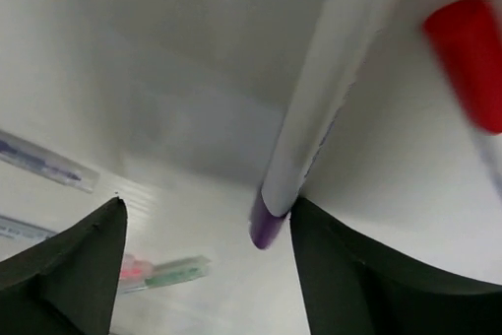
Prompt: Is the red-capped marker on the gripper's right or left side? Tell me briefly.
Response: Should be right.

